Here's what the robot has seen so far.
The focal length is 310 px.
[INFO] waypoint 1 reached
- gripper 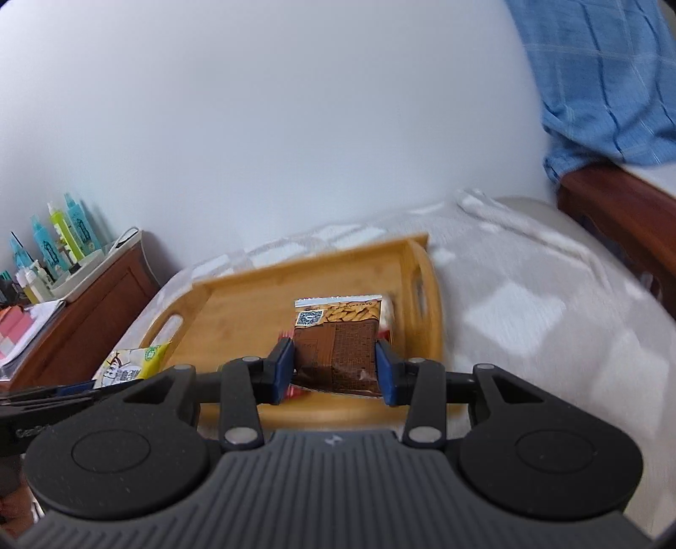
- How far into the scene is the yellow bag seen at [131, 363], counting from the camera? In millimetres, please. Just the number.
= 200
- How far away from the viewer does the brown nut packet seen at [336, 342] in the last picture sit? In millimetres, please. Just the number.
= 144
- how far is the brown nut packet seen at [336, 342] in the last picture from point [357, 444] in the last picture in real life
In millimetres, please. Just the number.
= 90
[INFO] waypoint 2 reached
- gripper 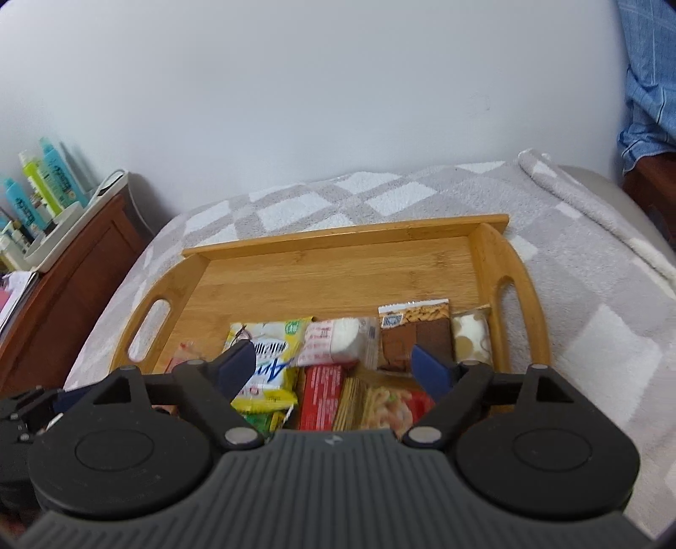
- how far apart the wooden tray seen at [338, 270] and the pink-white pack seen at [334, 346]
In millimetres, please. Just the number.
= 98
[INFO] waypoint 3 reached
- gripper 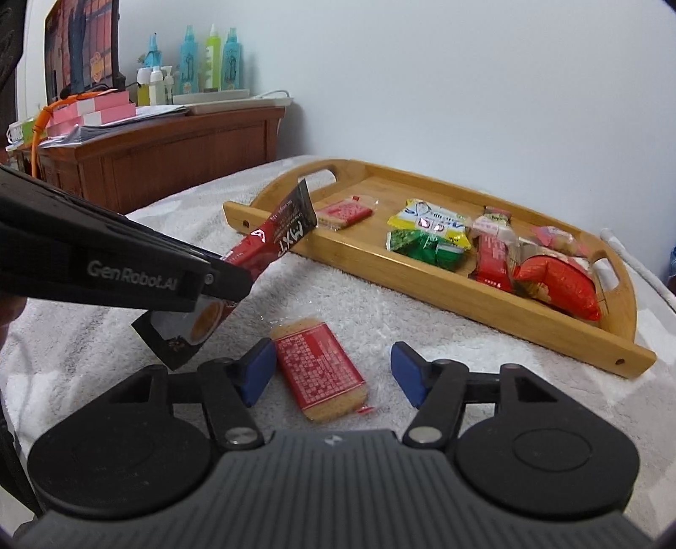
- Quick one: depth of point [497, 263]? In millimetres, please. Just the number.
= 218
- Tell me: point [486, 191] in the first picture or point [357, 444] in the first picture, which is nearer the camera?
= point [357, 444] in the first picture
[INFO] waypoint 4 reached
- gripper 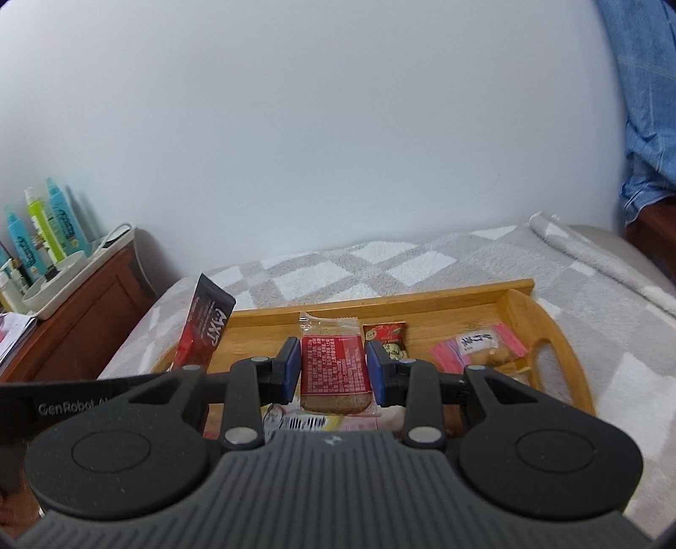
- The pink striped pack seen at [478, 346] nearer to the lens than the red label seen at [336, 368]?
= no
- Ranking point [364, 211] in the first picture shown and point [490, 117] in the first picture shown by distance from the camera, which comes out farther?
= point [364, 211] in the first picture shown
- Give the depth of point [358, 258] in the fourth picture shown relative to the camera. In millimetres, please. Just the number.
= 472
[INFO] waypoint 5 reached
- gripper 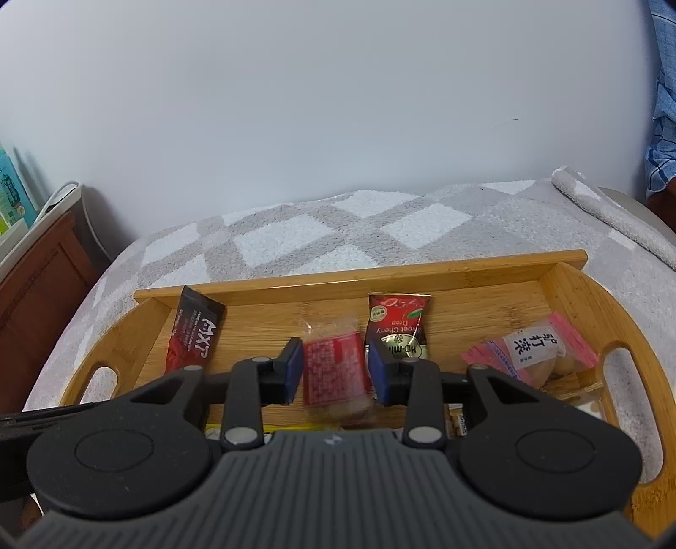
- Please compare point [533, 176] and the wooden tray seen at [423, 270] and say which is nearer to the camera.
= wooden tray seen at [423, 270]
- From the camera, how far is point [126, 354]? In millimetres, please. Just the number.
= 203
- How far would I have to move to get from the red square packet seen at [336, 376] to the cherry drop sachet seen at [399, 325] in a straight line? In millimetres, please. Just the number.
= 55
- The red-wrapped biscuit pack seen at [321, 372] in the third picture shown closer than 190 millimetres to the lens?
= yes
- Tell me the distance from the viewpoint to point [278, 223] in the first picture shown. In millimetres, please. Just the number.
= 672
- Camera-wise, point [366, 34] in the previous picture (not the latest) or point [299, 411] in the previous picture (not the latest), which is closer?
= point [299, 411] in the previous picture (not the latest)
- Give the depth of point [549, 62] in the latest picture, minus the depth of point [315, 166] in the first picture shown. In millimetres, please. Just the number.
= -335
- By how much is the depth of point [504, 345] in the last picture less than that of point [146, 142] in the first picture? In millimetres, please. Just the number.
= 451
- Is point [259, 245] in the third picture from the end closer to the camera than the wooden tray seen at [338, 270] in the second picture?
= yes
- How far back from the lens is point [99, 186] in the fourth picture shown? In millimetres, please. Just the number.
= 538
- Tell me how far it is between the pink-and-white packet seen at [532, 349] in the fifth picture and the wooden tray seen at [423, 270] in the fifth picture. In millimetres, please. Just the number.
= 91
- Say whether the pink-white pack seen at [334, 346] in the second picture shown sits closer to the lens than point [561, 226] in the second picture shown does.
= yes
